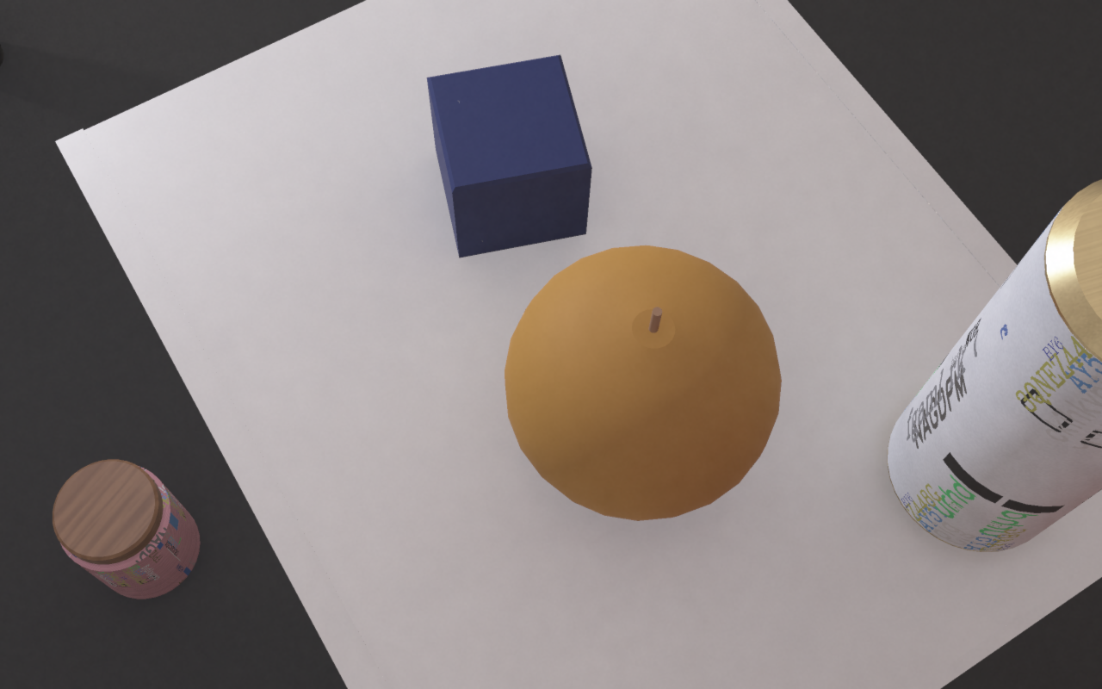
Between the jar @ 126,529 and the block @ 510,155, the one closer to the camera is the block.
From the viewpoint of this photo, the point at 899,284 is 40.3 cm away.
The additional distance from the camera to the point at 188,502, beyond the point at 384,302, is 55.2 cm.
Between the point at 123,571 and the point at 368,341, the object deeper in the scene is the point at 123,571.
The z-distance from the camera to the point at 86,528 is 82.6 cm.
